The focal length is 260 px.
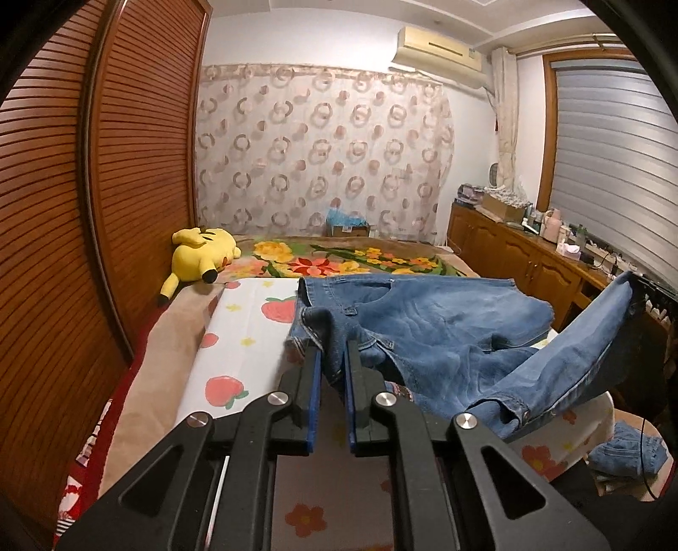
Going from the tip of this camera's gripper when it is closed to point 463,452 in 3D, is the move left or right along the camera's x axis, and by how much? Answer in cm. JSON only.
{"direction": "right", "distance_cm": 3.5}

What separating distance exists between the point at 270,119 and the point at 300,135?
282mm

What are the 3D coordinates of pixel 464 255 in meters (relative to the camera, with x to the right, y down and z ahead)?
(1.167, -0.265, 2.091)

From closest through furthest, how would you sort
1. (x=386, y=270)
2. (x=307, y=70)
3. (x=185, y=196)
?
(x=185, y=196) → (x=386, y=270) → (x=307, y=70)

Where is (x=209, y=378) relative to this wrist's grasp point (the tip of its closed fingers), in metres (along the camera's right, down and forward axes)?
(-0.150, 0.078, 0.152)

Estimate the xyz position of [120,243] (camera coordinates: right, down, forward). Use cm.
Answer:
(-62.7, -12.4, 58.1)

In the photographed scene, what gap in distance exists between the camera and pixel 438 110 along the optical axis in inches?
70.48

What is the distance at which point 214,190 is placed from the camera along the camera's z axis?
192.8 cm

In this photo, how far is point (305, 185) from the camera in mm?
2028

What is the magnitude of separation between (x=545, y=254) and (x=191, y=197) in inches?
79.05

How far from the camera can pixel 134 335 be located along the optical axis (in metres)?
0.649

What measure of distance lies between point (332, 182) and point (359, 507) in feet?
7.054

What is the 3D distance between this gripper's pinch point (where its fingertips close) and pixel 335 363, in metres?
0.020

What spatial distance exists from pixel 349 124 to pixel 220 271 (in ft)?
5.214

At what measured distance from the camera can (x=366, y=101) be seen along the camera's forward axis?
1.735 m

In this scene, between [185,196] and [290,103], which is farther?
[290,103]

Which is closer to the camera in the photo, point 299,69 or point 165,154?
point 165,154

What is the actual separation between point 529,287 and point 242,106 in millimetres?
2464

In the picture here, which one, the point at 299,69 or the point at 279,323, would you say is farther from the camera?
the point at 299,69

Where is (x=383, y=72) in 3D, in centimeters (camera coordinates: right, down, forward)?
(42.6, -177.1, 161.4)

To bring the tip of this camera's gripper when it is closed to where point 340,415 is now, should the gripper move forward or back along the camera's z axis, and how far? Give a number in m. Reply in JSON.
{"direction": "forward", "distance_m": 0.129}

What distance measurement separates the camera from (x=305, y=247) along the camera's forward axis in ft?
4.616

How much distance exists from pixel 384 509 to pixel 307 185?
2.134 metres

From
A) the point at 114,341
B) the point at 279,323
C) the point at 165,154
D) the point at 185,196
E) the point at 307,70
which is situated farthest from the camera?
the point at 307,70

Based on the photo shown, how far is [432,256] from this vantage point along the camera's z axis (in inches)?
59.22

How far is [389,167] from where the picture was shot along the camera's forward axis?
202.7cm

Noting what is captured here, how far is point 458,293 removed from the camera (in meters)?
0.509
